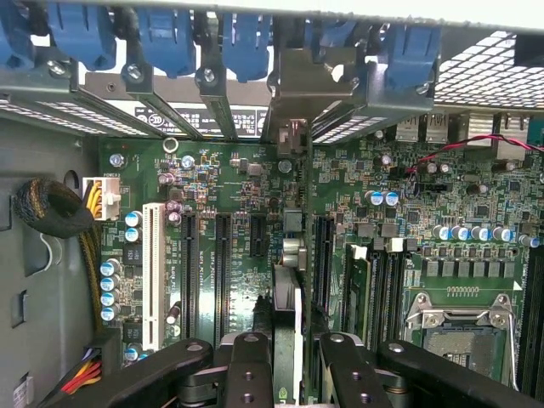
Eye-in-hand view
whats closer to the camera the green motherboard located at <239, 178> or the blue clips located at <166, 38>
the blue clips
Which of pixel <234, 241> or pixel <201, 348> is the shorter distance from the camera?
pixel <201, 348>
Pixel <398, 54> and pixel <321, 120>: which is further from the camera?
pixel <321, 120>
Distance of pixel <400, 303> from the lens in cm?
21.3 centimetres
